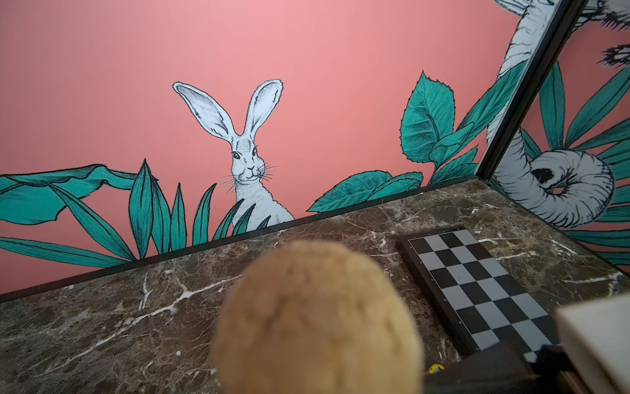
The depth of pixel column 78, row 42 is 27.2 cm.
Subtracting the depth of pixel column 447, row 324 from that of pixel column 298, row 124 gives 10.0 cm.
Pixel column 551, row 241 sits 45.0 cm from the camera.
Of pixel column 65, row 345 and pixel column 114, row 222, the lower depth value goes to pixel column 65, row 345.
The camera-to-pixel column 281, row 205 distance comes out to 51.1 cm.
